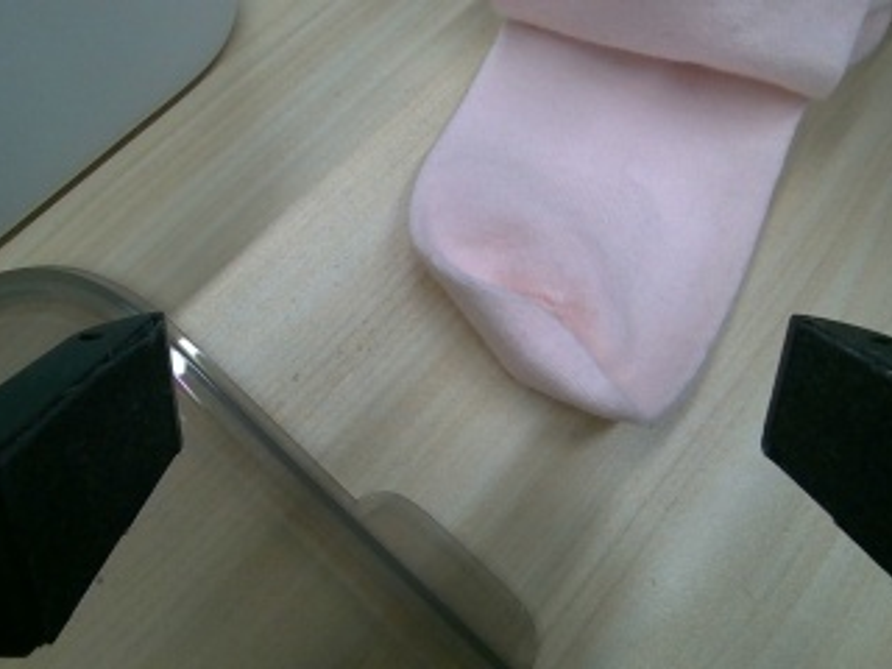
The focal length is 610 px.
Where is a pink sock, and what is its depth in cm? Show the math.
Location: (603, 163)
Edges: (479, 71), (760, 225)
Size in the image = √((760 − 479)² + (225 − 71)²) = 320 px
Real size ≈ 8.3 cm
Depth = focal length × real size ÷ size in the image = 610 × 8.3 ÷ 320 = 15.8 cm
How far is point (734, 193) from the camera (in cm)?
15.3
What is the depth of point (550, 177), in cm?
15.3
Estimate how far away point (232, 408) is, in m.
0.131
